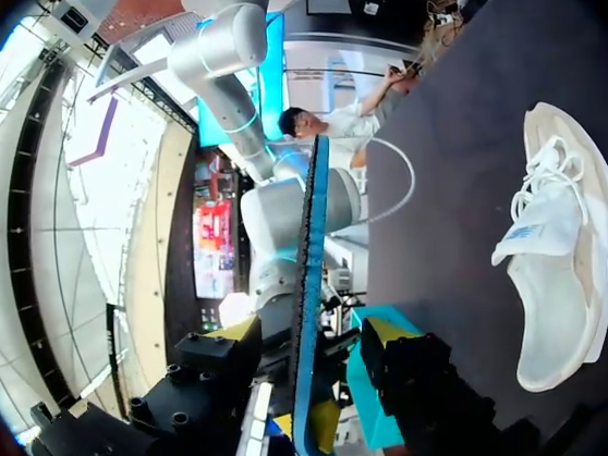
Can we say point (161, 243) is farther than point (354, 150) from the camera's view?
Yes

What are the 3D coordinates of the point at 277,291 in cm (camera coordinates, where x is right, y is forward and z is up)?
(-3.3, 27.1, -7.6)

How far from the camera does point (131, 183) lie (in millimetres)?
4032

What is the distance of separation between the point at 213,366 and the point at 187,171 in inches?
259.61

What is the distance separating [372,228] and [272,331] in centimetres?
81.7

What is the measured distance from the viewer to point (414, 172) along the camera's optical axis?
550 mm

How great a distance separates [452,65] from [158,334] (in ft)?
19.64

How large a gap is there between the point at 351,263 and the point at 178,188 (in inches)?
187.80

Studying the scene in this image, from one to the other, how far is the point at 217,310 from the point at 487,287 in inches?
263.27

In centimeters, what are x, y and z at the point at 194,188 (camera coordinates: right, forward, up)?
(-309.0, 593.3, 110.9)

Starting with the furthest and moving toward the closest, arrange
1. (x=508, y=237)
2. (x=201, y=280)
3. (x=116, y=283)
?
(x=201, y=280) > (x=116, y=283) > (x=508, y=237)

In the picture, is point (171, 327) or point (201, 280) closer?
point (171, 327)

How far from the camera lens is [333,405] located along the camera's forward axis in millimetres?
131

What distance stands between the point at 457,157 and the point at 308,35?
1588mm

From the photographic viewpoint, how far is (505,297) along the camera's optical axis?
0.23m

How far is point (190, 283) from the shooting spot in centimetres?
562.9

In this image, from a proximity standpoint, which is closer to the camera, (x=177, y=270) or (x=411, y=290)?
(x=411, y=290)

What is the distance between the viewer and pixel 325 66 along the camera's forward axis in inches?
85.65

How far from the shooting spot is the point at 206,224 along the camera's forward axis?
600.8 cm

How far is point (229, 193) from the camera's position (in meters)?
6.21

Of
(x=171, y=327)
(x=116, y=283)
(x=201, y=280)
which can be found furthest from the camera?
(x=201, y=280)

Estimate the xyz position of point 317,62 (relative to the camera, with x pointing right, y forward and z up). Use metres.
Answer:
(0.140, 2.183, 1.931)

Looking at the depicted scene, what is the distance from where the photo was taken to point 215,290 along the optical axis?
5.95 meters
